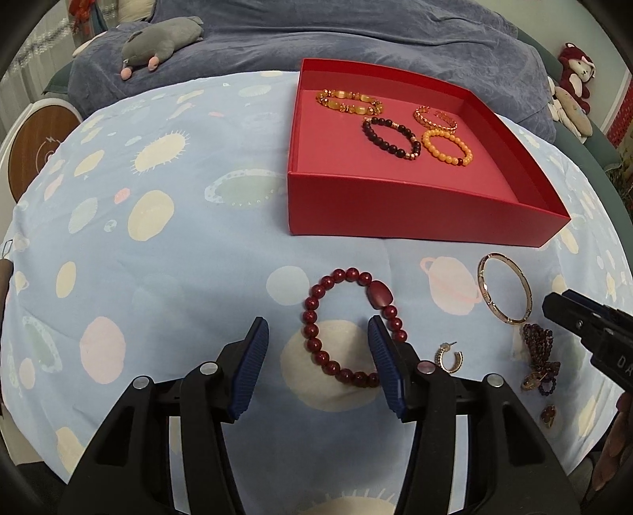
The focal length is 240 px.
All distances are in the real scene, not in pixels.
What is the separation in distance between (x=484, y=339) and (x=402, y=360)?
89 millimetres

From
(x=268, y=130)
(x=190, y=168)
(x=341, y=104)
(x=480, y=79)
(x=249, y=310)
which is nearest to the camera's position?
(x=249, y=310)

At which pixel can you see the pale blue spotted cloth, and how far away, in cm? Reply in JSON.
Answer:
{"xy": [165, 253], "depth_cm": 14.0}

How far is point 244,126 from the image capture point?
213 millimetres

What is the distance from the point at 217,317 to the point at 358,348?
7.8 centimetres

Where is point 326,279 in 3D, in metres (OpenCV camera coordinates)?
(0.005, 0.012, 0.135)

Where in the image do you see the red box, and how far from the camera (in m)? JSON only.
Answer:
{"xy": [415, 215], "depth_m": 0.133}

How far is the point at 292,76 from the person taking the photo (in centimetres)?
29.6

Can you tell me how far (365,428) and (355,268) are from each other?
0.294 ft

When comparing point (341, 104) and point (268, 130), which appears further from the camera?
point (341, 104)

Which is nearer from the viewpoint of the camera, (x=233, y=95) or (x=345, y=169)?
(x=345, y=169)

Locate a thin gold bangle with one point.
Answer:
[504, 289]

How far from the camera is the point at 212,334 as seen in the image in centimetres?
11.9

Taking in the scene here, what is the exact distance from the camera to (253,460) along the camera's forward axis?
0.087 meters

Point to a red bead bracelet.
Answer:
(348, 329)

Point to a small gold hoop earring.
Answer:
[448, 358]

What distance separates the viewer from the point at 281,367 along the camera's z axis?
114mm

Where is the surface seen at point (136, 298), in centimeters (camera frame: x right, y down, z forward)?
(-11.6, 2.7, 12.3)

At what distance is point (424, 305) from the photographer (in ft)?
0.442

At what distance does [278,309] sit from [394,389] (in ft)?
0.249

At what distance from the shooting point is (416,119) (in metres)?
0.249

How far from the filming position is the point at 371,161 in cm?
19.4
